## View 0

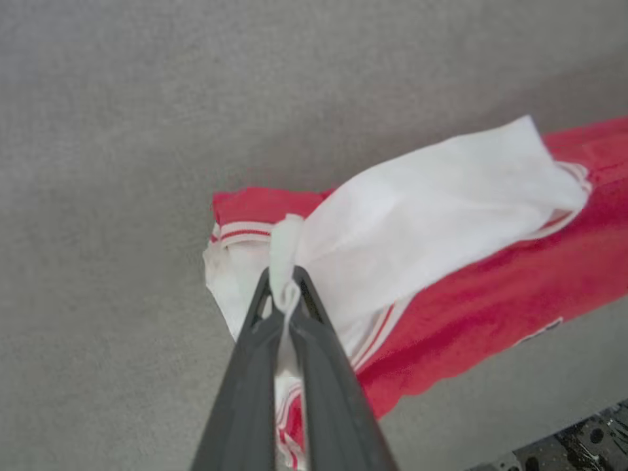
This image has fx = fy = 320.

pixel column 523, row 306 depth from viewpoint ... 0.216m.
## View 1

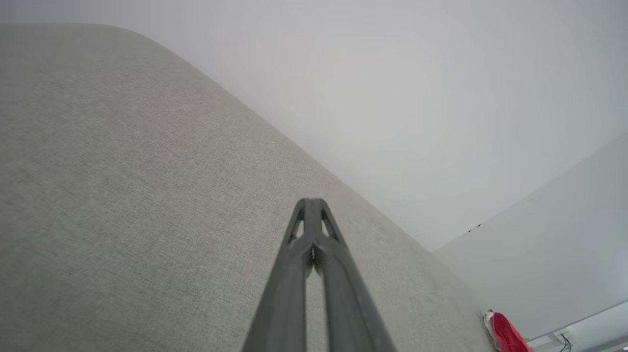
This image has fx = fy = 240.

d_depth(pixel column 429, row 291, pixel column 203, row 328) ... 0.190m.
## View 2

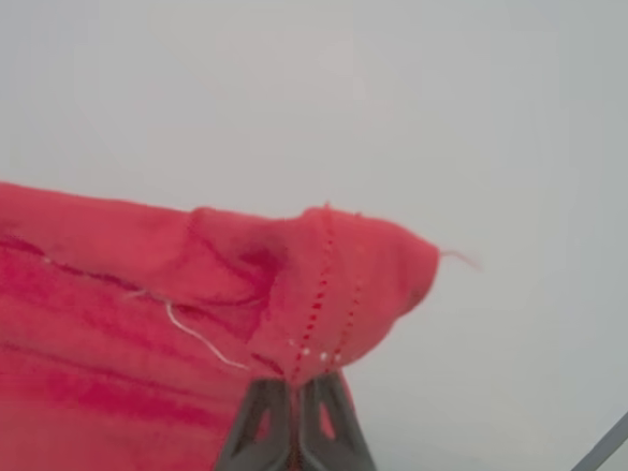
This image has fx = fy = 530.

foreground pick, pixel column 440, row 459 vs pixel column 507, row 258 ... Pixel column 507, row 258.
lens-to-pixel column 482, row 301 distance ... 0.479m.
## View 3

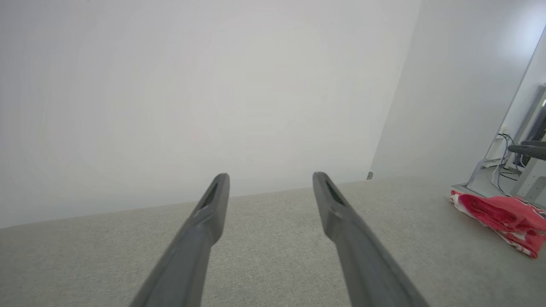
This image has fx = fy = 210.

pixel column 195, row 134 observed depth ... 0.454m.
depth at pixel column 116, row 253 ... 0.272m.
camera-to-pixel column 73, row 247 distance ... 0.277m.
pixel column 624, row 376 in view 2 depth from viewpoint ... 0.500m.
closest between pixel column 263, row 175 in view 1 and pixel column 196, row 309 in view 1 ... Pixel column 196, row 309 in view 1.
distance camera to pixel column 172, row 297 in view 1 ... 0.164m.
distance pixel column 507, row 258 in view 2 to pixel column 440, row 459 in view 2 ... 0.276m.
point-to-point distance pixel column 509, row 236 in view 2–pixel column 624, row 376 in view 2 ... 0.196m.
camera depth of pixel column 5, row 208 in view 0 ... 0.193m.
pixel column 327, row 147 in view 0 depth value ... 0.212m.
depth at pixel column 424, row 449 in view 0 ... 0.239m.
